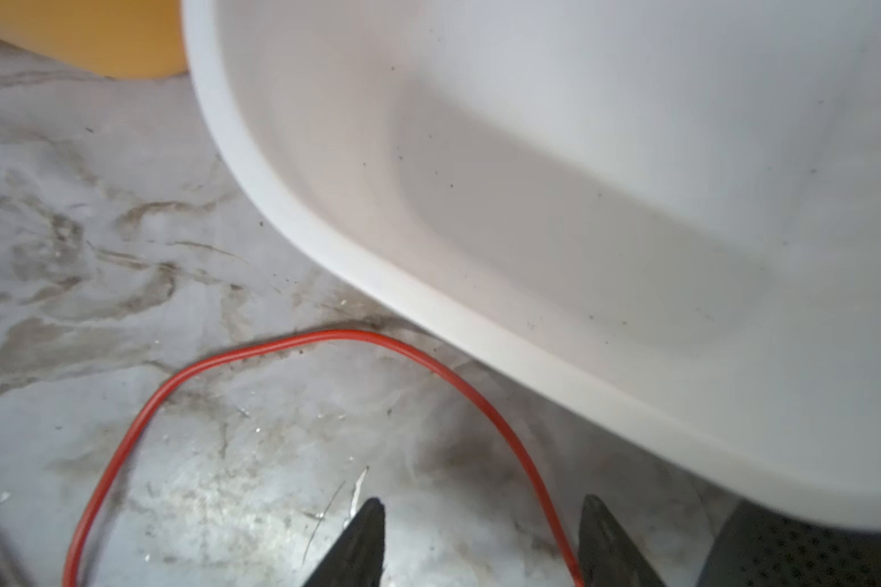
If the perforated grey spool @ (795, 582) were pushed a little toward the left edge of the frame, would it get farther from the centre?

no

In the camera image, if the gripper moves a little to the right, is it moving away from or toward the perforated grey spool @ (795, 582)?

toward

